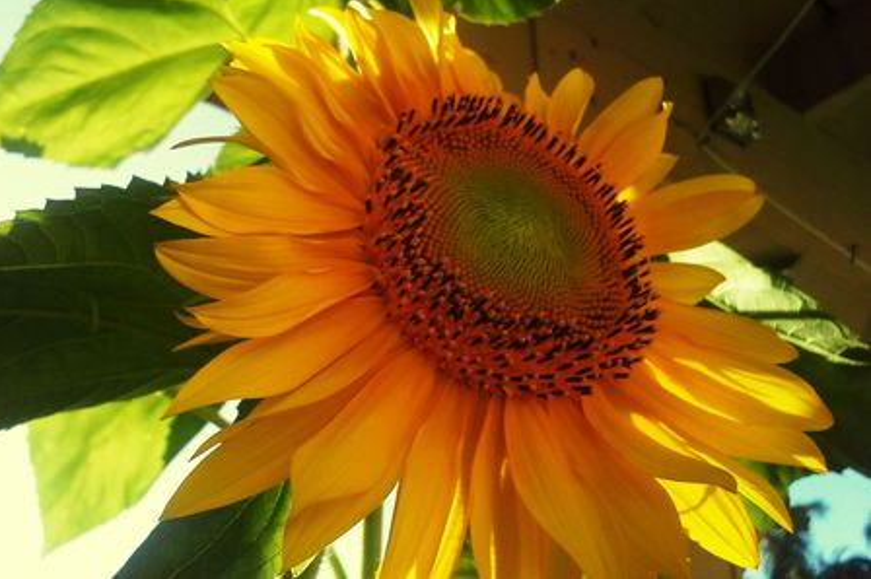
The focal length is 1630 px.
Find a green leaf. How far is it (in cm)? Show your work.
Position in the image: (96, 463)
Endpoints: (41, 515), (166, 397)
Span in pixels = sqrt((166 - 41)**2 + (515 - 397)**2) = 172 px
Real span ~ 6.8 cm
Depth = focal length * real span / span in pixels = 1630 * 6.8 / 172 = 64.4 cm
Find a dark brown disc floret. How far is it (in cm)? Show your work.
Position in the image: (506, 251)
Endpoints: (401, 119), (607, 379)
Span in pixels = sqrt((607 - 401)**2 + (379 - 119)**2) = 332 px
Real span ~ 10.5 cm
Depth = focal length * real span / span in pixels = 1630 * 10.5 / 332 = 51.6 cm
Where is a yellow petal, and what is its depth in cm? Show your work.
Position in the image: (280, 356)
Endpoints: (172, 407), (383, 311)
Span in pixels = sqrt((383 - 172)**2 + (407 - 311)**2) = 232 px
Real span ~ 6.3 cm
Depth = focal length * real span / span in pixels = 1630 * 6.3 / 232 = 44.3 cm
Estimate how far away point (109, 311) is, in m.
0.492
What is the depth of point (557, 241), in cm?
53.3
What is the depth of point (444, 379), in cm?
47.6
